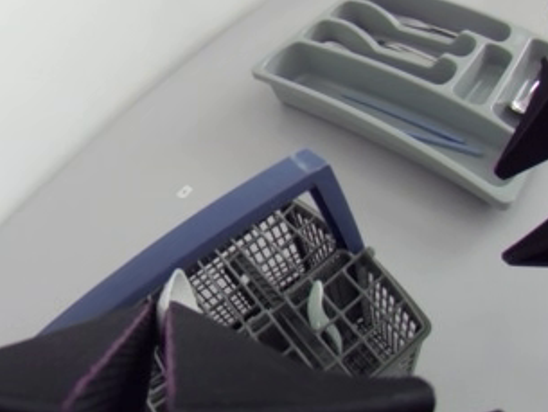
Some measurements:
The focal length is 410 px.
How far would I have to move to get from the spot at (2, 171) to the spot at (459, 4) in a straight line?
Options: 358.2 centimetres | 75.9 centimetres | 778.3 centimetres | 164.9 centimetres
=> 75.9 centimetres
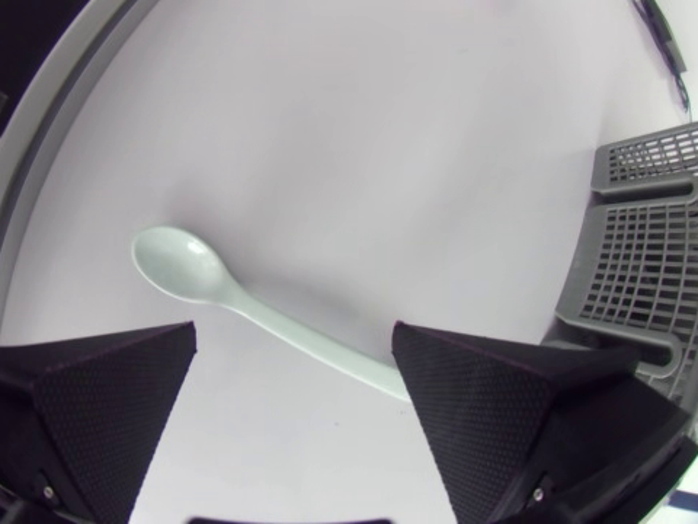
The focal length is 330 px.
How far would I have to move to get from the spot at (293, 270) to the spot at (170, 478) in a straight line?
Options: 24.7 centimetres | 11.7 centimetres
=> 11.7 centimetres
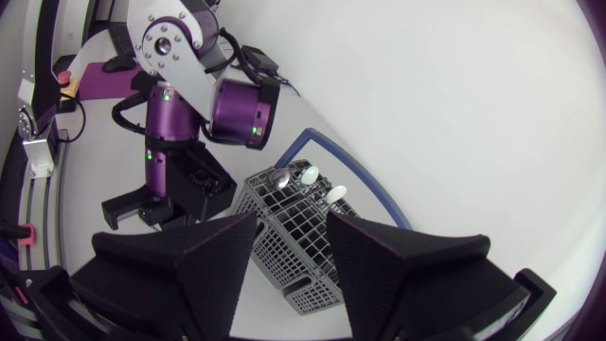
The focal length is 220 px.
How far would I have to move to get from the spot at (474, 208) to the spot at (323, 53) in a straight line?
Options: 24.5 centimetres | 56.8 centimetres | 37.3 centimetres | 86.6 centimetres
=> 86.6 centimetres
